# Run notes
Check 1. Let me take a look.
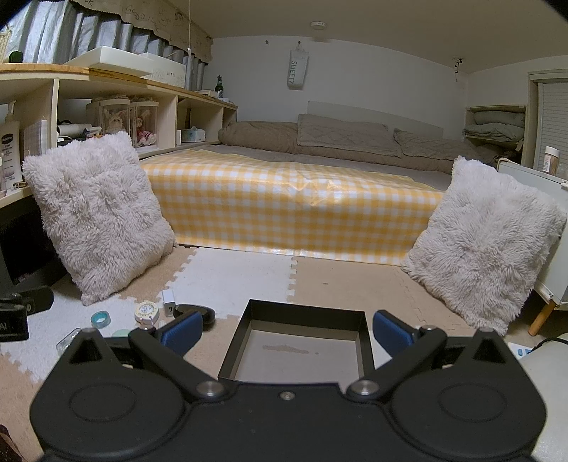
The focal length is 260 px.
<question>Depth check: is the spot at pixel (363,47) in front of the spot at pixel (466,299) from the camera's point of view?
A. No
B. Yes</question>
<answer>A</answer>
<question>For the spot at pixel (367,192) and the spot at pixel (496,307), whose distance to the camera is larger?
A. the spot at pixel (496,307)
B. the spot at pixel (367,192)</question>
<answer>B</answer>
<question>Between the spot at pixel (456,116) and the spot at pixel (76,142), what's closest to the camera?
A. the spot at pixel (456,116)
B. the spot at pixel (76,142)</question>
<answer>B</answer>
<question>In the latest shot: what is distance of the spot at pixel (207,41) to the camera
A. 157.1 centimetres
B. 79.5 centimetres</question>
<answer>A</answer>
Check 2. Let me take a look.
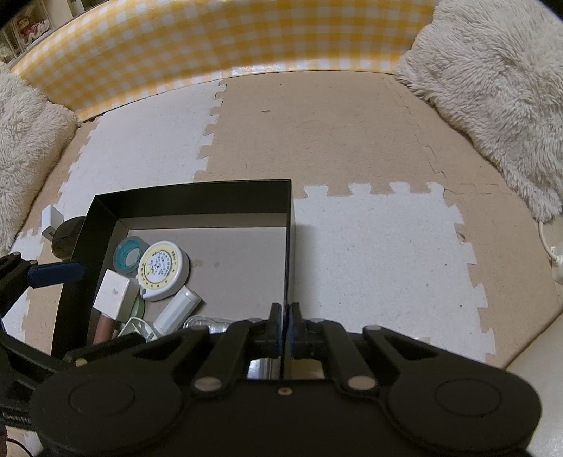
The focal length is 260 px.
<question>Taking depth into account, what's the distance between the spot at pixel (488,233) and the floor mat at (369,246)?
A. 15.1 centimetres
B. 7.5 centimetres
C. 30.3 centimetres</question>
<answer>A</answer>
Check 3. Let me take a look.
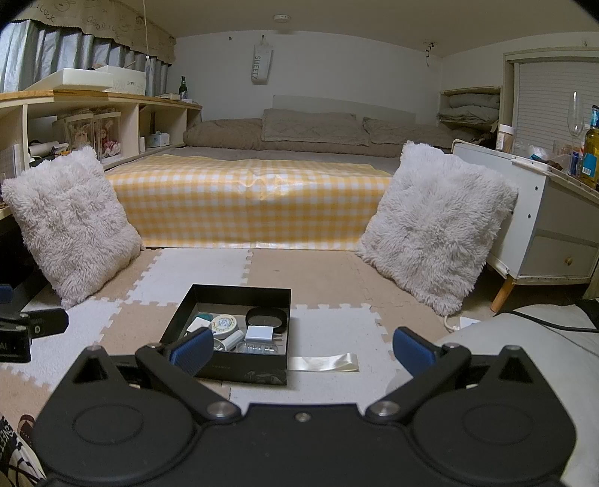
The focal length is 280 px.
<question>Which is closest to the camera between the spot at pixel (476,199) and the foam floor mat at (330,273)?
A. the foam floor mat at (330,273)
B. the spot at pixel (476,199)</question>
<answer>B</answer>
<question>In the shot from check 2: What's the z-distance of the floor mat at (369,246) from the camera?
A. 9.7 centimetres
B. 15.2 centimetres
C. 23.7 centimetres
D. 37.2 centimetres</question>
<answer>C</answer>
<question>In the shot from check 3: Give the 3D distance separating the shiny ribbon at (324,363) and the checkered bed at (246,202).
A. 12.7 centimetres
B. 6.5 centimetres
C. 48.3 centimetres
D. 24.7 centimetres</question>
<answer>C</answer>
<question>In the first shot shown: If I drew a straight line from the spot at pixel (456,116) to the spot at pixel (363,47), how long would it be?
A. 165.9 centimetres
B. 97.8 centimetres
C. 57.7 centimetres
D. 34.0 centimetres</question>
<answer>B</answer>
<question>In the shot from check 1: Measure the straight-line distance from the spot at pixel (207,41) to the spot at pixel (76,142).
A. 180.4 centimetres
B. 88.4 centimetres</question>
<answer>A</answer>
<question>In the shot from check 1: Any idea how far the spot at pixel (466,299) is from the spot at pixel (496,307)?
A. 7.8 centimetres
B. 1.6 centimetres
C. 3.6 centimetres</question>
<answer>A</answer>
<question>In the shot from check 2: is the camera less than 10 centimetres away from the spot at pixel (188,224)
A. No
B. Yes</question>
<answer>A</answer>
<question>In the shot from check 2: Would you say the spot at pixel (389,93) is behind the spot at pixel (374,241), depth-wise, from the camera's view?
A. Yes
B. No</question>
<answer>A</answer>
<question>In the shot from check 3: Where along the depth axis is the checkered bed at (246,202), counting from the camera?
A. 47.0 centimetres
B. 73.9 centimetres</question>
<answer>B</answer>
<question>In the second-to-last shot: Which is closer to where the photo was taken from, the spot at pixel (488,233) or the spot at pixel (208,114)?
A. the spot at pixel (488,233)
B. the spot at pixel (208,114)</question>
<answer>A</answer>
